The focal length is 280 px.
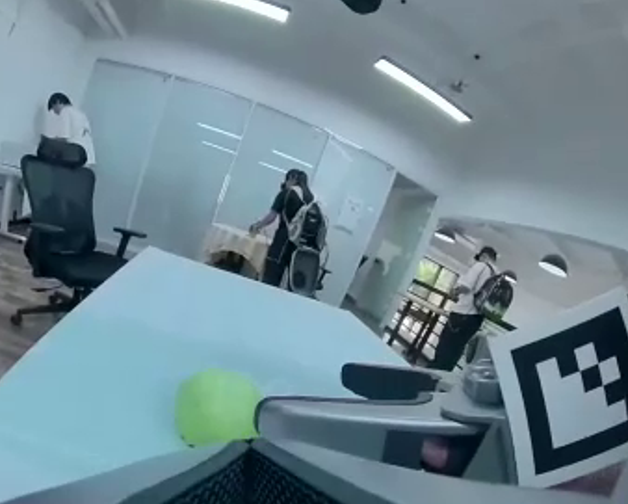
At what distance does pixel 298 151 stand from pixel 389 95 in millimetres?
1596

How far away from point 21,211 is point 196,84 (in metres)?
2.495

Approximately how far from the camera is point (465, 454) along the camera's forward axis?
104 millimetres

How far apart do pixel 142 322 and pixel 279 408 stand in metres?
0.353

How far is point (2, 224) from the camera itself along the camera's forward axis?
1694 millimetres

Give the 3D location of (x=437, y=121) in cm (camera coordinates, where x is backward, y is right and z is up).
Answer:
(-424.1, 191.9, 199.6)

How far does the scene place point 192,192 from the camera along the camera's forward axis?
3237mm

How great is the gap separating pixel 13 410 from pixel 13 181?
316.3 centimetres

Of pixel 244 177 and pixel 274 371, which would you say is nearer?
pixel 274 371

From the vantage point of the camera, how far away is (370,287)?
207.09 inches

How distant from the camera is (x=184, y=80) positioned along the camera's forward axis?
2981mm

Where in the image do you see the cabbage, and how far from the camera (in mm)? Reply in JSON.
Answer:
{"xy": [218, 408], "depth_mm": 216}

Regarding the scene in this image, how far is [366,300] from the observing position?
521.0 centimetres

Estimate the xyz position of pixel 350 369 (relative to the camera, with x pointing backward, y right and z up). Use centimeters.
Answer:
(-24.2, 3.6, -10.4)

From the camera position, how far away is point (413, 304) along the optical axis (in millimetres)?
3874

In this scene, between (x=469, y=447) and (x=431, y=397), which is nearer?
(x=469, y=447)

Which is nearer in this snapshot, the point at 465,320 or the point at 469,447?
the point at 469,447

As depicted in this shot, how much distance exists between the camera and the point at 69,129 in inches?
83.17
